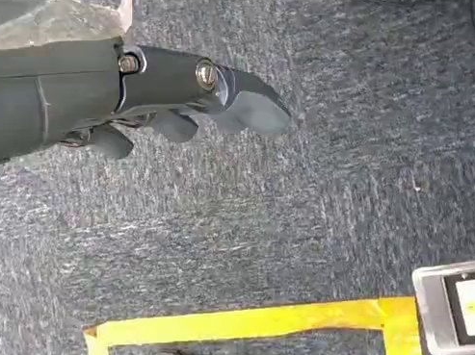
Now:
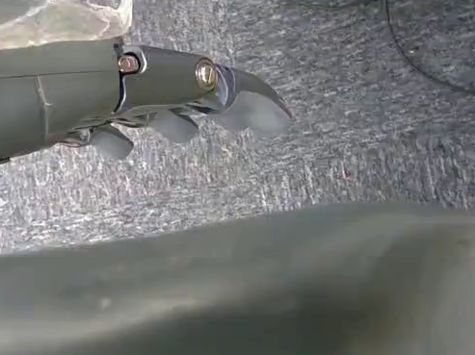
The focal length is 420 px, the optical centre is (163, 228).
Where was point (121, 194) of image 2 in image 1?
[169, 202]
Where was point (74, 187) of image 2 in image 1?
[120, 193]
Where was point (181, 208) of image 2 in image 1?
[233, 218]
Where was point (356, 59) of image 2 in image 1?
[430, 59]
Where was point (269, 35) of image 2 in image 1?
[331, 34]
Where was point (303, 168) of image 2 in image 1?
[368, 178]
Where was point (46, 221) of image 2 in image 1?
[91, 228]
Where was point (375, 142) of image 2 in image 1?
[451, 150]
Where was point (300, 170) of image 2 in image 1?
[364, 180]
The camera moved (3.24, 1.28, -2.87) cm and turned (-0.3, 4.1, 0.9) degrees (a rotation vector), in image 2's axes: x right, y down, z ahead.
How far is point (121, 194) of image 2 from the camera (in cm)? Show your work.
Same point in image 1: (169, 202)
Lens distortion: small
Corrected for the turn = (169, 202) rotated by (0.3, -4.1, -0.9) degrees = (138, 200)
Disparity in x = 138 - 121 = 17 px
Pixels from centre = 138 - 163 = -25 px
Depth = (focal length * move right - pixels from centre * move ahead) / disparity = (420 * 3.24 - (-25) * (-2.87)) / 17 = (1360.8 - 71.75) / 17 = 1289.05 / 17 = 75.8 cm
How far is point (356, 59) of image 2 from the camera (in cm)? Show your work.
Same point in image 1: (430, 59)
Lens distortion: small
Corrected for the turn = (430, 59) rotated by (0.3, -4.1, -0.9) degrees = (388, 60)
Disparity in x = 388 - 356 = 32 px
Pixels from centre = 388 - 163 = 225 px
Depth = (focal length * move right - pixels from centre * move ahead) / disparity = (420 * 3.24 - 225 * (-2.87)) / 32 = (1360.8 - (-645.75)) / 32 = 2006.55 / 32 = 62.7 cm
